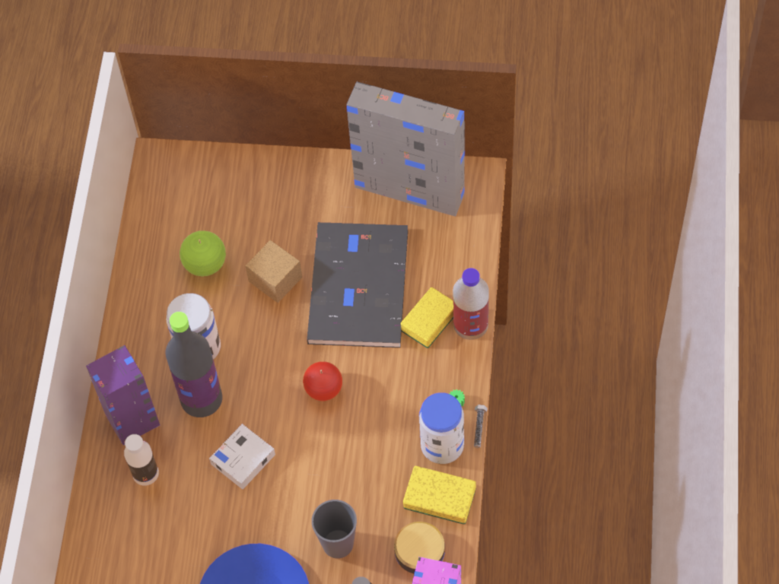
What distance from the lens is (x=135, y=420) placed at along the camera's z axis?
10.807ft

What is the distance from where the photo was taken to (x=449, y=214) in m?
3.542

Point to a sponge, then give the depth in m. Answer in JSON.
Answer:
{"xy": [440, 495], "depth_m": 3.242}

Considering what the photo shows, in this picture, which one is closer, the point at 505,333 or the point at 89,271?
the point at 89,271

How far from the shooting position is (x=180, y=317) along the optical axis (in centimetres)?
311.7

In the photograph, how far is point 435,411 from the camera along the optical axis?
3.191 m

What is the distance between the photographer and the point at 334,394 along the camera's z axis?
131.24 inches

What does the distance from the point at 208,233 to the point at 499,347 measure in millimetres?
1071

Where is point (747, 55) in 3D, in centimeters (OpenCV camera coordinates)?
(85.1, -56.3, 450.6)

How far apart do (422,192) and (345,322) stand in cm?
28.9

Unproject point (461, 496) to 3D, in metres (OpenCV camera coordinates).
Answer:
(0.123, 0.350, 3.239)

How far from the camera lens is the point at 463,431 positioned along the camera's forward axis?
128.23 inches

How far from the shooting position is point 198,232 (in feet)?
11.362

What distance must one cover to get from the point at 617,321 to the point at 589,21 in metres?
0.852

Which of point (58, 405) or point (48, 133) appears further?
point (48, 133)

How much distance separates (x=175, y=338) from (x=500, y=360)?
1.315 m

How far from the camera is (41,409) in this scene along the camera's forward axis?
3090 mm

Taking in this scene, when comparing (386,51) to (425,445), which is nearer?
(425,445)
